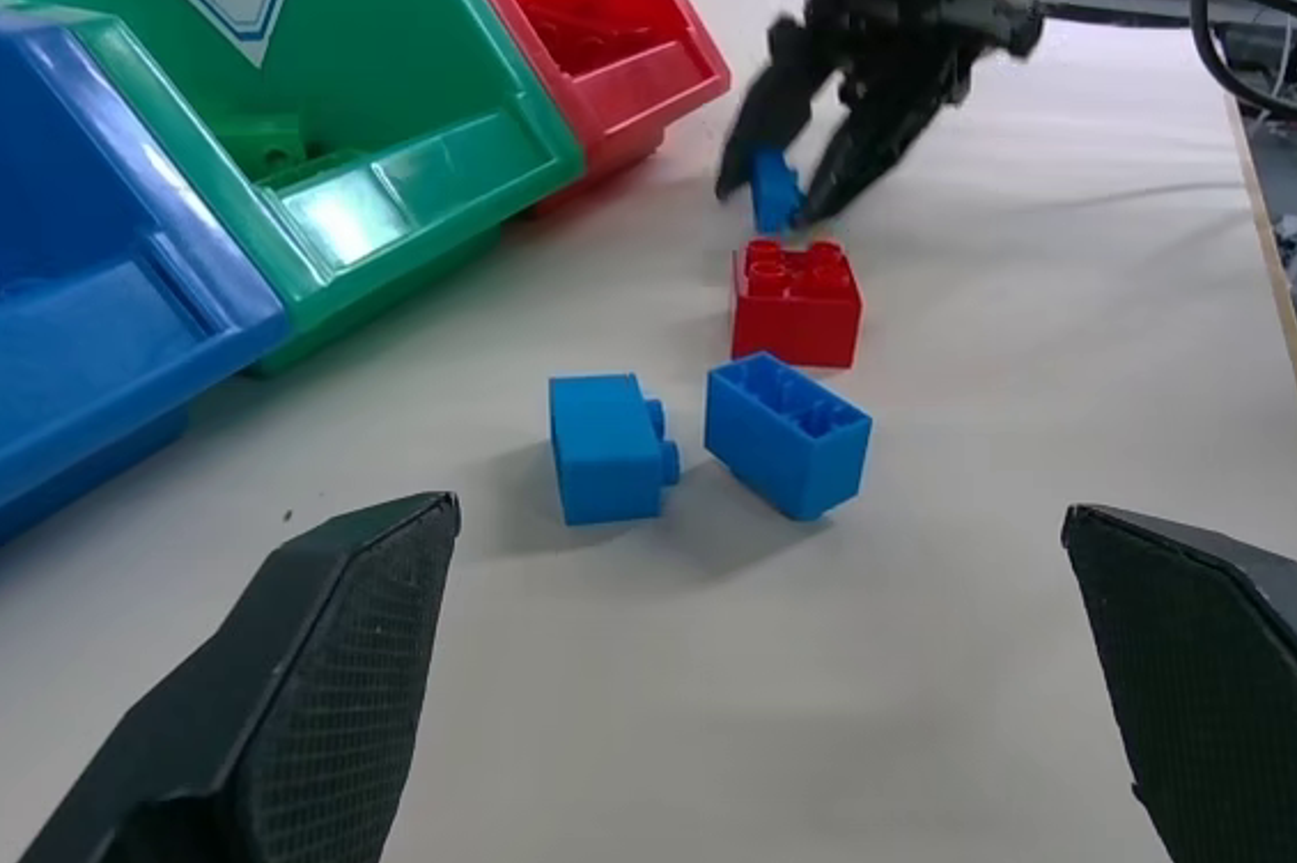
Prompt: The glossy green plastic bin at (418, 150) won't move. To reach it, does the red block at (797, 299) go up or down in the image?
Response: Up.

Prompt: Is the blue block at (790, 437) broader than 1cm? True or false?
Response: True.

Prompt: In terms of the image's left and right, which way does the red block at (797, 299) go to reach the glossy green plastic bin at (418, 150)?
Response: Left.

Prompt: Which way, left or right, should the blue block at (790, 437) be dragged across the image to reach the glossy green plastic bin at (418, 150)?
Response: Left.

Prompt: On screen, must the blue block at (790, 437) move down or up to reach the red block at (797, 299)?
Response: Up.

